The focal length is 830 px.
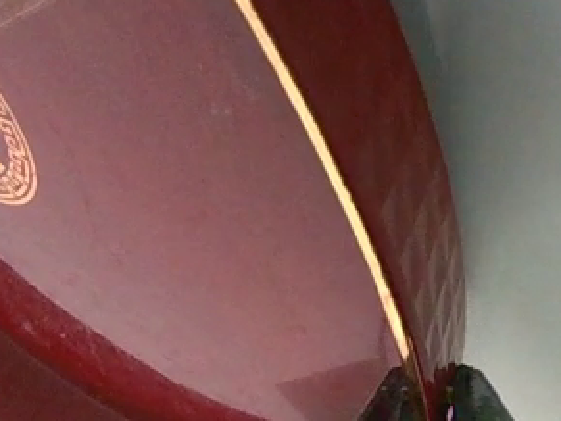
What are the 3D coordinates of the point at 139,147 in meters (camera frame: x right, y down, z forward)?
(-0.029, -0.013, 0.187)

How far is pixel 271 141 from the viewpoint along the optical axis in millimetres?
156

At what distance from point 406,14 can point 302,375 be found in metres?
0.115

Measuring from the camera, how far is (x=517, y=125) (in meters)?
0.118

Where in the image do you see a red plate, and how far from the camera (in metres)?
(98, 114), 0.188 metres

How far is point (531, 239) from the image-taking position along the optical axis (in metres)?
0.131

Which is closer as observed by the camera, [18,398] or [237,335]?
[237,335]

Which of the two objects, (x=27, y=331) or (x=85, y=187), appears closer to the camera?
(x=85, y=187)

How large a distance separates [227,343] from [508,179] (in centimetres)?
11.7

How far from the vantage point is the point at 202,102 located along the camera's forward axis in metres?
0.162

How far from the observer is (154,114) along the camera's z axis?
0.574 ft

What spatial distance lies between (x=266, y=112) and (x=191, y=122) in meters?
0.022

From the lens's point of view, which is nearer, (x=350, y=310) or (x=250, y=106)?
(x=250, y=106)

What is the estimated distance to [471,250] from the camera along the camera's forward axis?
14.3 cm

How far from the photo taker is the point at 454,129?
0.415 feet

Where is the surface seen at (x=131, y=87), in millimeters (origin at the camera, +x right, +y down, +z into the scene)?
(-28, -24, 174)

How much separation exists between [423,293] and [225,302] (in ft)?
0.323

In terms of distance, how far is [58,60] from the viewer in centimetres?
18.3
